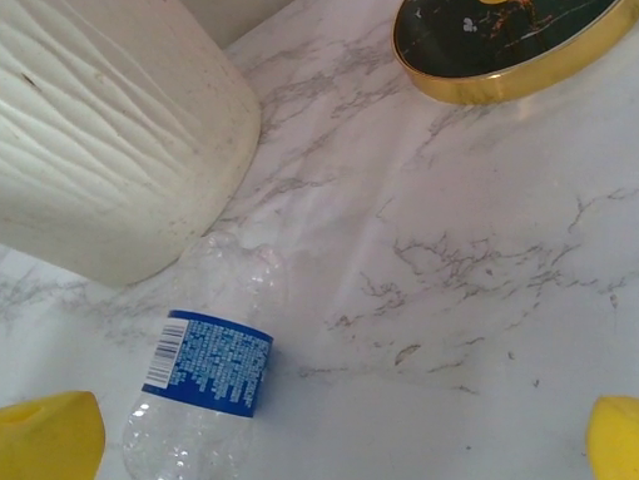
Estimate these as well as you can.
Query: Farther one, the point at (545, 64) or the point at (630, 272)?
A: the point at (545, 64) B: the point at (630, 272)
Result: A
Query: Find the depth of the point at (281, 308).
A: 481 mm B: 108 mm C: 177 mm D: 292 mm
Result: D
Query: Camera-to-point at (261, 161) range?
A: 205 mm B: 60 mm C: 111 mm D: 380 mm
Result: D
Query: How much farther from the camera is the point at (44, 270) than the point at (424, 370)?
A: 523 mm B: 953 mm C: 287 mm D: 1736 mm
Result: C
Query: Based on this photo, what's the distance between the point at (261, 161) and the point at (630, 272)?
A: 480 mm B: 1582 mm C: 264 mm D: 871 mm
Result: C
Query: Depth of the point at (113, 43) from the viewer?
A: 138 mm B: 69 mm C: 277 mm D: 34 mm
Result: C
